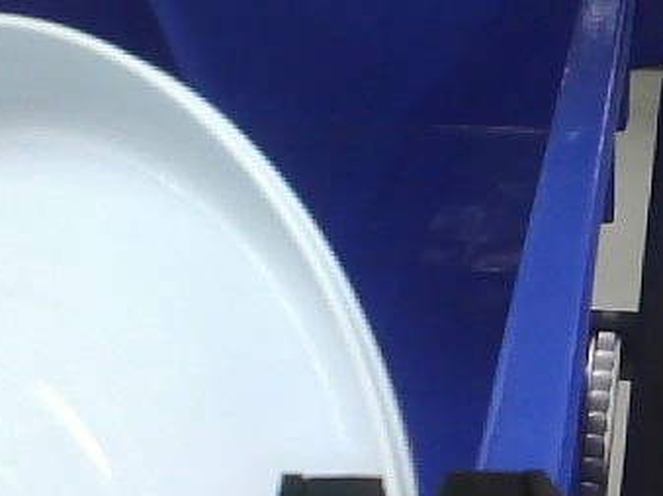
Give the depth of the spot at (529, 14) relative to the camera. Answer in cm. About 59.5 centimeters
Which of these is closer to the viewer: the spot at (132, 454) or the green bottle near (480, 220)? Not in the image
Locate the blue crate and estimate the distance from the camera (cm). (370, 79), 64.9 centimeters
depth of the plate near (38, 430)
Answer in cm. About 17.1 centimeters
